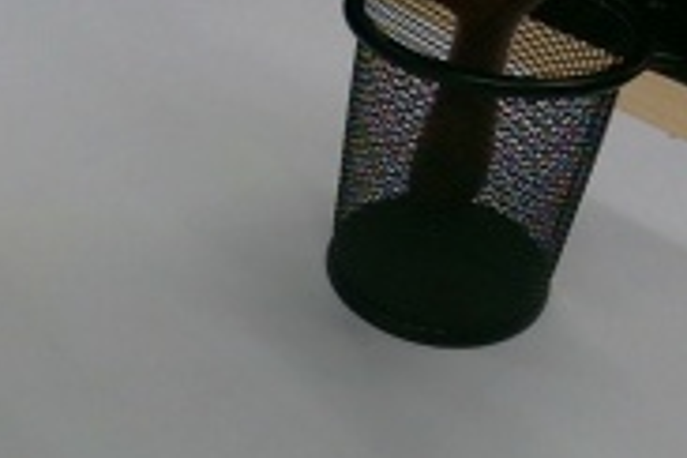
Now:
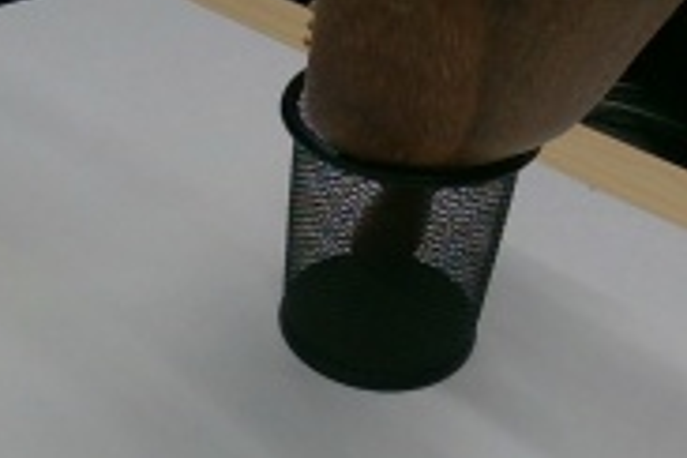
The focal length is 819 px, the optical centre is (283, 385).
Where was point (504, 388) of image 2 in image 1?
[581, 349]
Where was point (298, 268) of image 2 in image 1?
[352, 204]
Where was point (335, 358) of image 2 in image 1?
[393, 310]
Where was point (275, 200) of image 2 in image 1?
[323, 138]
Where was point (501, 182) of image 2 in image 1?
[605, 103]
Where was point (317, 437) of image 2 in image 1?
[372, 396]
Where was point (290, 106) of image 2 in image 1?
[356, 3]
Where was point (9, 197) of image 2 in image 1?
[30, 125]
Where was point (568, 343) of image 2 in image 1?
[651, 302]
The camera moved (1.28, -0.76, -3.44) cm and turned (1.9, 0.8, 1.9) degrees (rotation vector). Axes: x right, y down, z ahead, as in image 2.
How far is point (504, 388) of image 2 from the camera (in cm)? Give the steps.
Same point in image 1: (581, 349)
Lens distortion: small
With the camera's turn undone = (581, 349) rotated by (-1.9, -0.8, -1.9) degrees = (567, 367)
Shift in x = 567 − 504 = 63 px
Pixels from centre = 567 − 283 = 284 px
Depth = (focal length × move right − pixels from centre × move ahead) / shift = (819 × 1.28 − 284 × (-3.44)) / 63 = (1048.32 − (-976.96)) / 63 = 2025.28 / 63 = 32.1 cm
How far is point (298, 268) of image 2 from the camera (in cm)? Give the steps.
Same point in image 1: (352, 204)
Lens distortion: small
With the camera's turn undone = (352, 204) rotated by (-1.9, -0.8, -1.9) degrees = (335, 230)
Shift in y = 230 − 268 = -38 px
Pixels from centre = 230 − 385 = -155 px
Depth = (focal length × move down − pixels from centre × move ahead) / shift = (819 × (-0.76) − (-155) × (-3.44)) / (-38) = (-622.44 − 533.2) / (-38) = -1155.64 / (-38) = 30.4 cm
